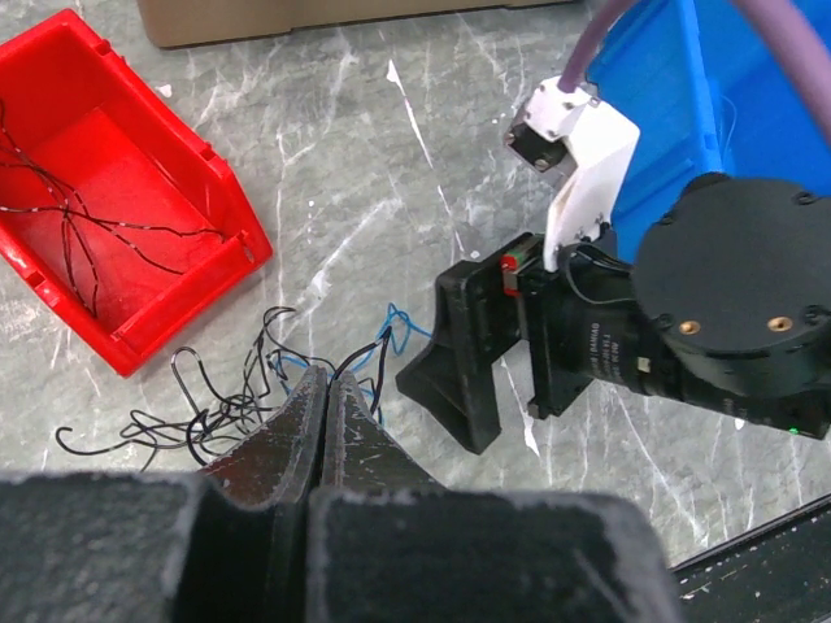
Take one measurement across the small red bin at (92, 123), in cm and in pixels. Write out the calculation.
Physical span ≈ 12.0 cm
Opposite edges: (0, 252), (164, 102)
Span in the image = √((164 − 0)² + (252 − 102)²) = 222 px
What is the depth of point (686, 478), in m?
0.409
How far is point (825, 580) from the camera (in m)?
0.408
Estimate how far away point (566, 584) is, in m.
0.030
